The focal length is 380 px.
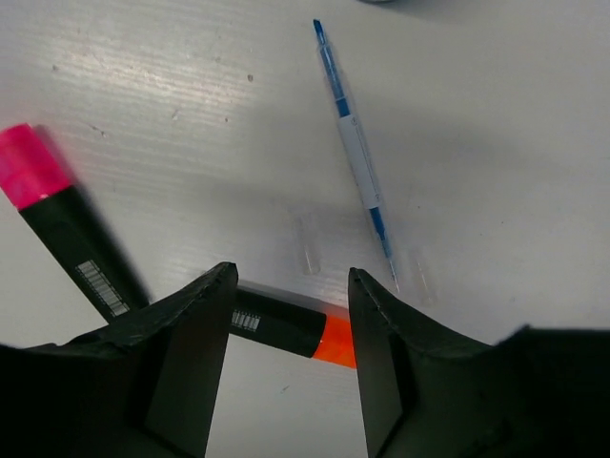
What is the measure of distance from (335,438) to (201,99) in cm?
22.1

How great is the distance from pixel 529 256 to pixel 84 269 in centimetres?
24.4

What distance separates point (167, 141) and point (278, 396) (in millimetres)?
162

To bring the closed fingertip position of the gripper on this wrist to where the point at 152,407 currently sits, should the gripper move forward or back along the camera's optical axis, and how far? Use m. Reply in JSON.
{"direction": "back", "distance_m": 0.078}

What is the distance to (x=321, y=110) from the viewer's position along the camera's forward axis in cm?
18.5

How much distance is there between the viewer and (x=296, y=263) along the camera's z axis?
0.207m

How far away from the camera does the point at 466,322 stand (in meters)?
0.229

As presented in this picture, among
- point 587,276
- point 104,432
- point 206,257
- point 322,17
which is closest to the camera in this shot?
point 104,432

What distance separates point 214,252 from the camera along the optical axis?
201 mm

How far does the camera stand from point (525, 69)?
0.189 metres

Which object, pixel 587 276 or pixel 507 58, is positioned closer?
pixel 507 58

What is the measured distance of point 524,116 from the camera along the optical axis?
196mm

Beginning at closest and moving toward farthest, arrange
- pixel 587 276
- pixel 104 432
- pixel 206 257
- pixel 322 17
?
pixel 104 432 → pixel 322 17 → pixel 206 257 → pixel 587 276

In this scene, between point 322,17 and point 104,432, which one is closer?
point 104,432

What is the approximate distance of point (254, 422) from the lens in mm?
235

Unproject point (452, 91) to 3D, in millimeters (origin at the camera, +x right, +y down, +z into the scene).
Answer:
(75, -72, 189)

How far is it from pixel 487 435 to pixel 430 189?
0.175 meters

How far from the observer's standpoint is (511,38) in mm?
184

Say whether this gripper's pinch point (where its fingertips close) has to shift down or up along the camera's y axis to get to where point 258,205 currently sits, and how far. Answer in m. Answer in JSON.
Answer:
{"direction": "up", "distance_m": 0.031}

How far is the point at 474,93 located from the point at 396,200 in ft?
0.219

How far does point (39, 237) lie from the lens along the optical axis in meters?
0.177

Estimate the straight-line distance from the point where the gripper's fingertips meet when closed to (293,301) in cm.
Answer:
6.8

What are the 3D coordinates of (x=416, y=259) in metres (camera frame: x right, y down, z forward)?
(0.063, 0.015, 0.213)

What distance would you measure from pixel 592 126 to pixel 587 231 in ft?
0.199

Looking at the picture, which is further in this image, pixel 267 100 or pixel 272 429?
pixel 272 429

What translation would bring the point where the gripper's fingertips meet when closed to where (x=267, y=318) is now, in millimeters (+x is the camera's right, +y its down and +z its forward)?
(-14, 29, 50)

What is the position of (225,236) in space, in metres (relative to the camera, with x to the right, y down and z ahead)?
(-0.042, 0.002, 0.199)
